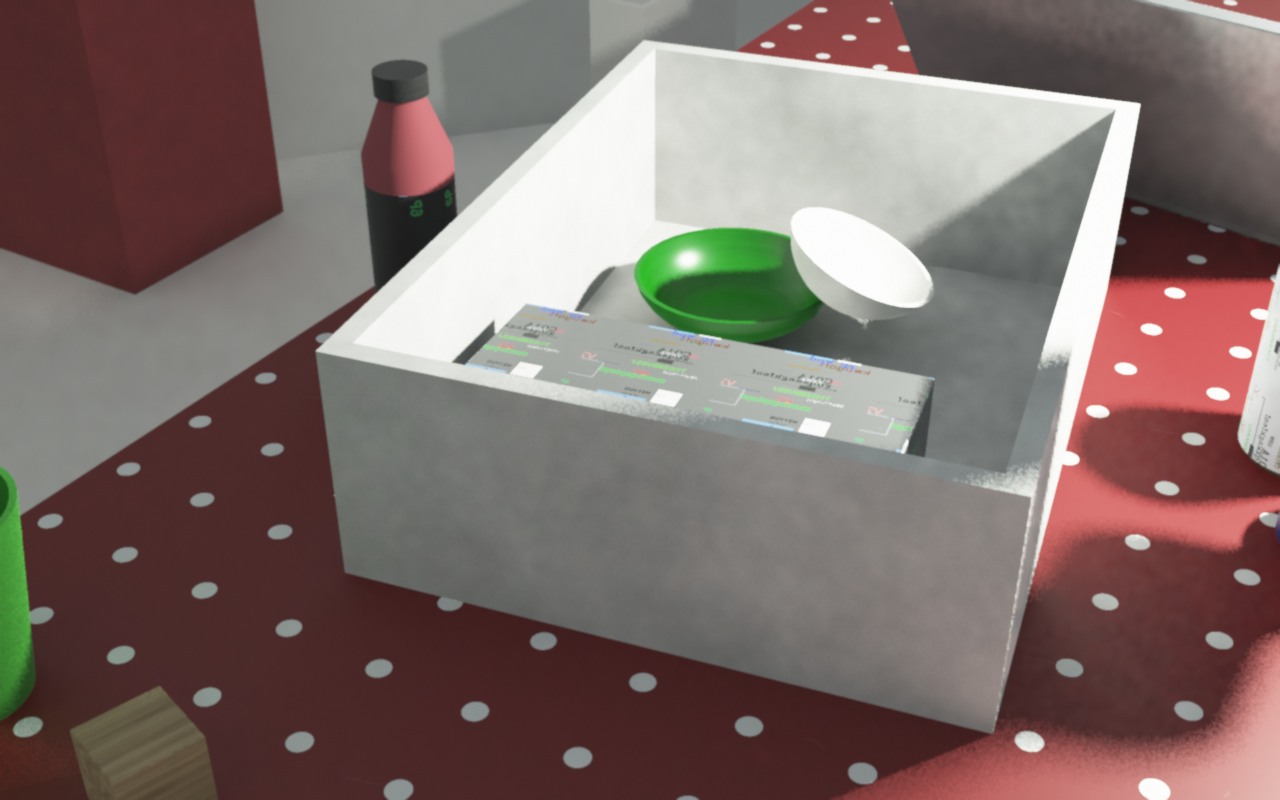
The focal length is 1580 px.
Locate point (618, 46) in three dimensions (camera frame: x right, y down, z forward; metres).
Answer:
(-0.031, -0.509, 2.266)

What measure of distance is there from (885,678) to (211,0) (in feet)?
7.72

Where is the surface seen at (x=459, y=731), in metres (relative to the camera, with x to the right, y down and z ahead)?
(-0.074, 0.136, 0.645)

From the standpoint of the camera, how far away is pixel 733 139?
0.98 meters

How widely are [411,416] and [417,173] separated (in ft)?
0.75

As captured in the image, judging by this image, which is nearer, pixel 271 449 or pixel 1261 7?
pixel 271 449

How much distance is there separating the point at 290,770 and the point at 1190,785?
0.36m

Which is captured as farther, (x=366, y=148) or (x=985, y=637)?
(x=366, y=148)

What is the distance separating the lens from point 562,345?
767 millimetres

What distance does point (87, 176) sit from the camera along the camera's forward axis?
8.690ft

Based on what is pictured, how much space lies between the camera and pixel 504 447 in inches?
25.87

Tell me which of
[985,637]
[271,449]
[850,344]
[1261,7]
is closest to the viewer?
[985,637]

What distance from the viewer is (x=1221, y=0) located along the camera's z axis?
140.7 cm

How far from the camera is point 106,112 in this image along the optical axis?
256.9 centimetres

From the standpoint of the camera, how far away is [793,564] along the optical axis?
635 millimetres

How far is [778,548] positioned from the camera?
2.077ft

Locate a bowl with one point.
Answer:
[727,284]

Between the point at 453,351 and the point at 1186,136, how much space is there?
0.49 m
